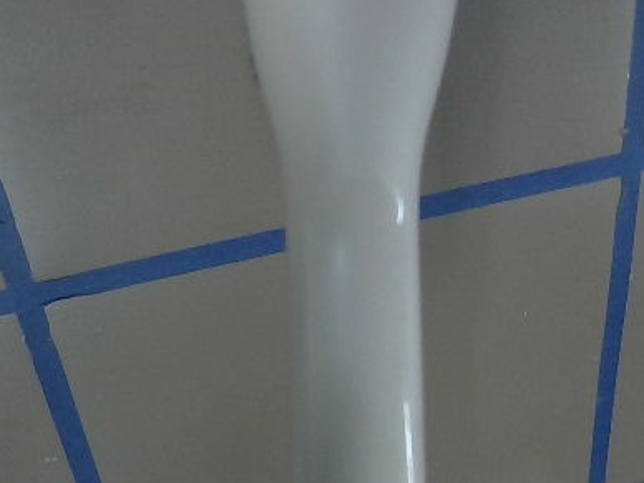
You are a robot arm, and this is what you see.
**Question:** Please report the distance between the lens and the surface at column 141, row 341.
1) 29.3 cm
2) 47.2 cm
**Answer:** 1) 29.3 cm

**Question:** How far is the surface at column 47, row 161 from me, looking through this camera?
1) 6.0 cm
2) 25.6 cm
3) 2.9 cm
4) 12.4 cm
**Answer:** 2) 25.6 cm

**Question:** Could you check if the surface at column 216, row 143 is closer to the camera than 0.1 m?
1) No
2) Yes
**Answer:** 1) No

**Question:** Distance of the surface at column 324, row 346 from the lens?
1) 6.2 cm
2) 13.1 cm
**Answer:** 2) 13.1 cm

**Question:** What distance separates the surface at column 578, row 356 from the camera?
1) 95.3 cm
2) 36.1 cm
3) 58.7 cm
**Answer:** 2) 36.1 cm

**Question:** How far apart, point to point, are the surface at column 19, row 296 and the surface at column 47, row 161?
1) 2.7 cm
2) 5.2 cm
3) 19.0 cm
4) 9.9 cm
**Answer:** 2) 5.2 cm

